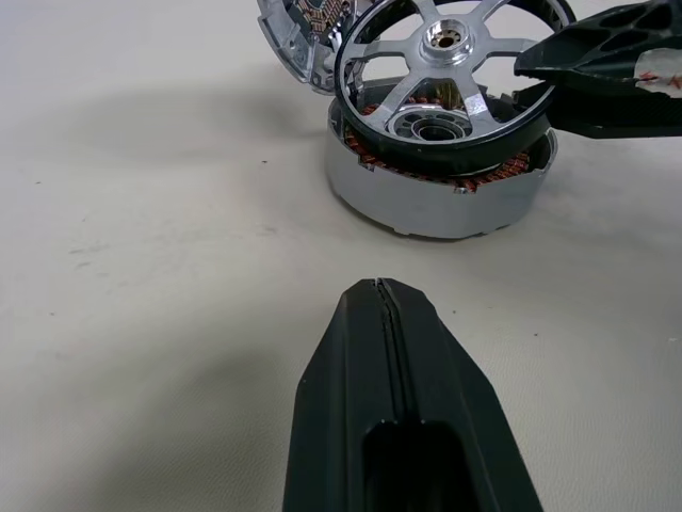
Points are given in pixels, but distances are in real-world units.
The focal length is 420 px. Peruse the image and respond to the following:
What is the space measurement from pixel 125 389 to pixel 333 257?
3.03 inches

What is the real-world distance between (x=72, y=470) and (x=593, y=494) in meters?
0.12

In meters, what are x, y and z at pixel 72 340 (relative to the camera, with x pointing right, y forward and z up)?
(-0.079, 0.123, -0.024)

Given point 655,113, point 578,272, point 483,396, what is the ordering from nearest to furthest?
point 483,396, point 655,113, point 578,272

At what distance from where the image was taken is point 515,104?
15.3cm

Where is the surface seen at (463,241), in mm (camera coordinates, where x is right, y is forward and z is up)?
(46, 162, 6)

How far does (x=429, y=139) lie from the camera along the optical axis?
0.17 meters

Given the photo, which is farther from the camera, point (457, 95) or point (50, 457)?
point (457, 95)

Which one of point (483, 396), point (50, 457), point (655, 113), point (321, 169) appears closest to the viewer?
point (483, 396)

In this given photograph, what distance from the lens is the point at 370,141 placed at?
15.3cm

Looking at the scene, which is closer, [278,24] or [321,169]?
[278,24]

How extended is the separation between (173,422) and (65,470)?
2.5cm

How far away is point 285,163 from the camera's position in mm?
192

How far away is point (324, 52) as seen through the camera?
0.17 metres

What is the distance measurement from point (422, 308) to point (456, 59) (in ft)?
0.37

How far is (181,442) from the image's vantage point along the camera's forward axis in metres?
0.10

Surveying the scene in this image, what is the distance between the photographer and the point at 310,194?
178 millimetres

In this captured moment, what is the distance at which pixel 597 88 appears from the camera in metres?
0.13

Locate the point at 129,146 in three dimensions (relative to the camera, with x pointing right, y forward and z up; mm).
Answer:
(-98, 195, 52)

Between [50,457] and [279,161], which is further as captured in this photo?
[279,161]

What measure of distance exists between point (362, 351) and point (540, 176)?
118 mm

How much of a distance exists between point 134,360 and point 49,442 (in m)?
0.03

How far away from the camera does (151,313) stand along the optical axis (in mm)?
131
